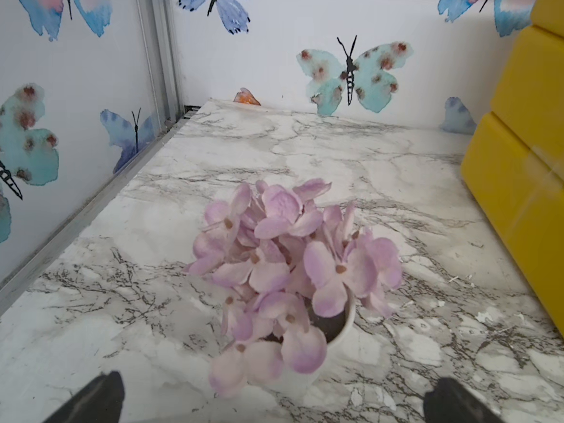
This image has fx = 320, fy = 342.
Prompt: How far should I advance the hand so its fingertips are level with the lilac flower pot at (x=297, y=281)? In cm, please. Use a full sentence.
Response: Ignoring sideways offset, the lilac flower pot at (x=297, y=281) is ahead of the fingertips along the approach axis by 3.9 cm.

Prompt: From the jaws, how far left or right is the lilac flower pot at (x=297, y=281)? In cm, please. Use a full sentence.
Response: Compared with the fingertips, the lilac flower pot at (x=297, y=281) sits off to the side by 1.0 cm right.

